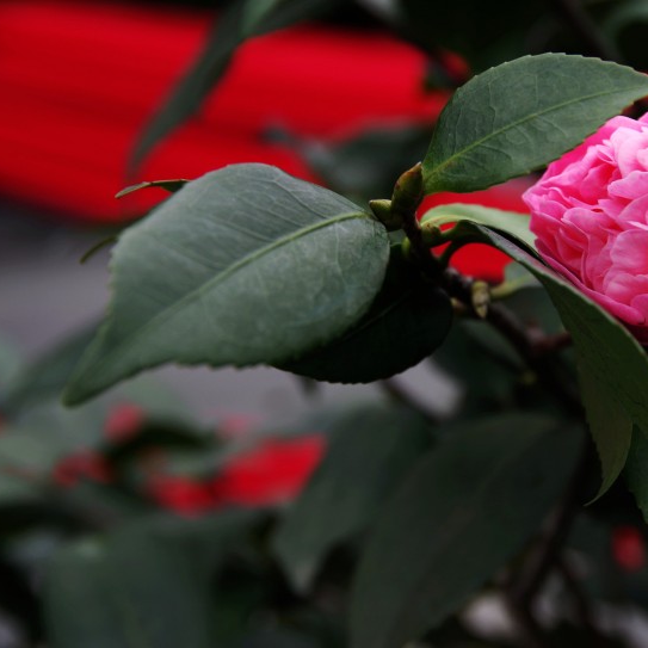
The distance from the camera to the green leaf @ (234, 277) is 352 mm.
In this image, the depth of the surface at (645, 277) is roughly 372 mm.
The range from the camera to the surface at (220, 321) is 344 mm.
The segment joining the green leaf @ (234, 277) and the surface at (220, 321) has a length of 12 mm.
